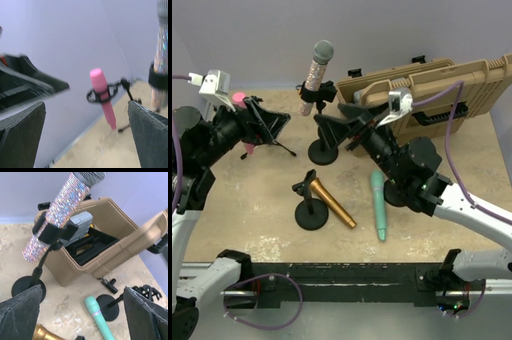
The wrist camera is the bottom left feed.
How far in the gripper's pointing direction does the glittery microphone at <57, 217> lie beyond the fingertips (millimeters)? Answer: 159
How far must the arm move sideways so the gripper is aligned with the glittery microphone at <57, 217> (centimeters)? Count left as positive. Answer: +4.8
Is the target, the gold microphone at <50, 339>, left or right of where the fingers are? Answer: left
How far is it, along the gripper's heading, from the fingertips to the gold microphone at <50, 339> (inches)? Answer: 2.4
